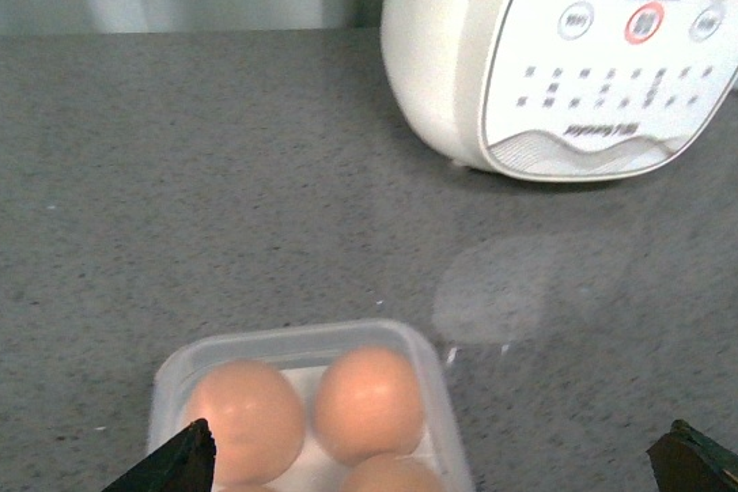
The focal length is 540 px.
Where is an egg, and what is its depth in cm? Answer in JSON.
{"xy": [367, 412], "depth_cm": 17.8}
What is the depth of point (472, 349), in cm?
26.9
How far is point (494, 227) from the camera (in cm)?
33.2
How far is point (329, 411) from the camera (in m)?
0.18
